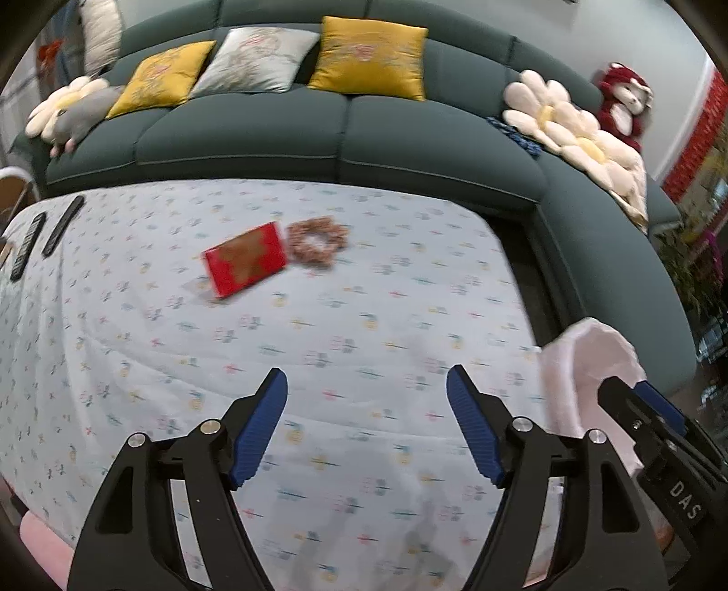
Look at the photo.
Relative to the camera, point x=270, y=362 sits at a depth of 250 mm.
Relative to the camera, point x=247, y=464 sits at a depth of 68 mm.
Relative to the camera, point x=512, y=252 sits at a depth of 1092 mm.
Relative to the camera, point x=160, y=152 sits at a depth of 619 mm.
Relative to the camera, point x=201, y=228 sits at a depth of 330 mm.
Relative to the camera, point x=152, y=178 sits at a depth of 671 mm.
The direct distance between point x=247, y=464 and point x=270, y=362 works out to 190 mm.
